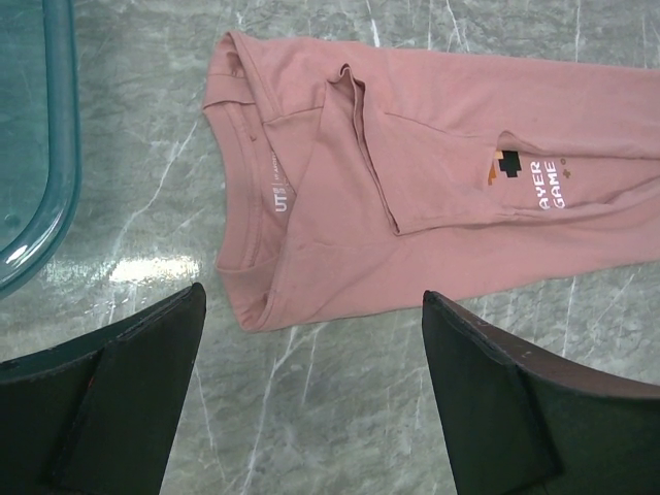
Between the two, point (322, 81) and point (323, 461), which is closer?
point (323, 461)

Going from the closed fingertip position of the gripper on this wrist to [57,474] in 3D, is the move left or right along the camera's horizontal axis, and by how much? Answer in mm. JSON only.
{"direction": "left", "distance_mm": 44}

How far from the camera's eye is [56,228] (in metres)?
0.210

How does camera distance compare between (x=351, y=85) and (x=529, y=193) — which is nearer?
(x=351, y=85)

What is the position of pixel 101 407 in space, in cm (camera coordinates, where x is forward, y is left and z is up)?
(8.4, 4.8, -3.3)

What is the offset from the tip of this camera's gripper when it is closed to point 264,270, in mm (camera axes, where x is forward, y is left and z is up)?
(174, 45, 1)

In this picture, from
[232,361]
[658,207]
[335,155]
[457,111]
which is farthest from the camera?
[658,207]

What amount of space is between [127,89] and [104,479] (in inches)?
12.05

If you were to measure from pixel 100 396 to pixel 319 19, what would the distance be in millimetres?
383

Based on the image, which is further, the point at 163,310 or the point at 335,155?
the point at 335,155

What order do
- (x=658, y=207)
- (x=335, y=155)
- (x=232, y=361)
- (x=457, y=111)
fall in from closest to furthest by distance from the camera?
(x=232, y=361) < (x=335, y=155) < (x=457, y=111) < (x=658, y=207)

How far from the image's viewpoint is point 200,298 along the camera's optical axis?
0.148 metres

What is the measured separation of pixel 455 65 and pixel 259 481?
418mm

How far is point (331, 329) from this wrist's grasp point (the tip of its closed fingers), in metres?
0.193

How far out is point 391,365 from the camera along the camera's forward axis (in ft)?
1.140

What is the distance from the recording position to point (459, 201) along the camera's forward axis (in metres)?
0.380

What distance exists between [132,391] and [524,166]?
1.415 ft

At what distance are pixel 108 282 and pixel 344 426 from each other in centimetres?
21.3

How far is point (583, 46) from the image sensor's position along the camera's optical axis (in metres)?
0.483

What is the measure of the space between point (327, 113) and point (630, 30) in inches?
17.93

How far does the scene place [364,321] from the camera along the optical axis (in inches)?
13.63

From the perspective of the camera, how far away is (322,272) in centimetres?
31.0

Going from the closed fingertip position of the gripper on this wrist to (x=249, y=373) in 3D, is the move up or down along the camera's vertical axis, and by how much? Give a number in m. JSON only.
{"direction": "down", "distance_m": 0.078}

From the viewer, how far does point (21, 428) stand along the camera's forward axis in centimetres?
6.2

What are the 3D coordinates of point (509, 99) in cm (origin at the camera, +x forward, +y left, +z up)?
(42.6, -19.3, 16.0)

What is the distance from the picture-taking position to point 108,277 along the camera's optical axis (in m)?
0.289

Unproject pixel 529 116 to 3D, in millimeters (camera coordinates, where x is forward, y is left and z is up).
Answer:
(432, -217, 145)
